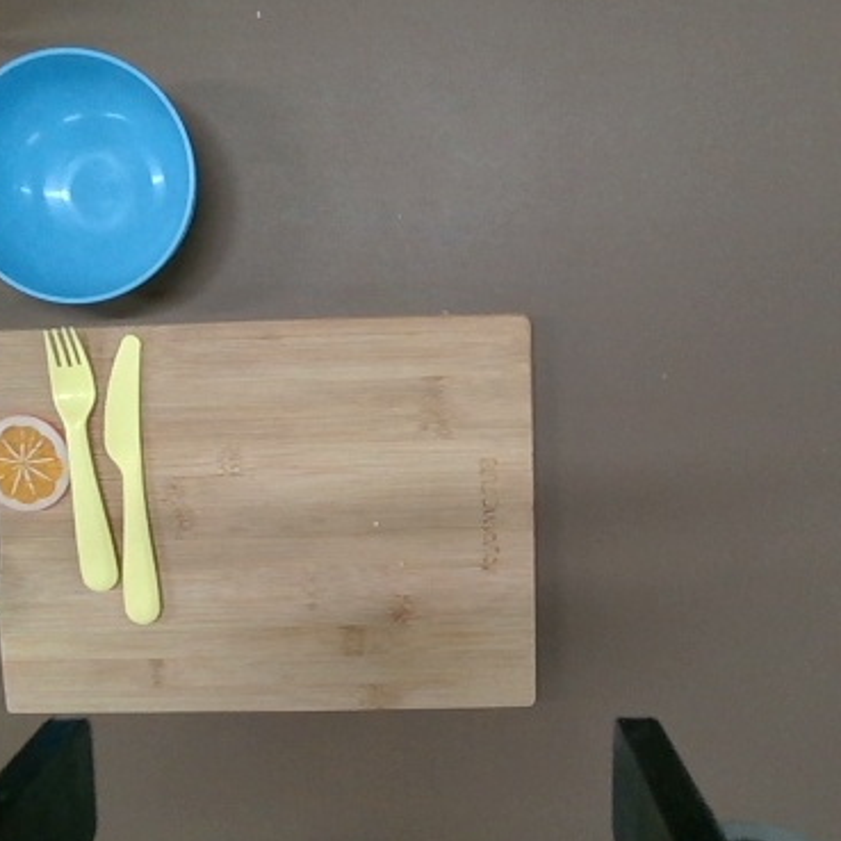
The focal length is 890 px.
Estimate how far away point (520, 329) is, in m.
0.51
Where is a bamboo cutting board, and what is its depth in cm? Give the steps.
Location: (340, 463)
Opposite edges: (262, 322), (267, 709)
Span in the image = sqrt((267 - 262)^2 + (709 - 322)^2) = 387 px
Actual span ≈ 23.8 cm
Depth = focal length * actual span / span in the image = 890 * 23.8 / 387 = 54.7 cm
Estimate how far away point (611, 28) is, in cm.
50.7
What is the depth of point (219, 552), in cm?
53.6
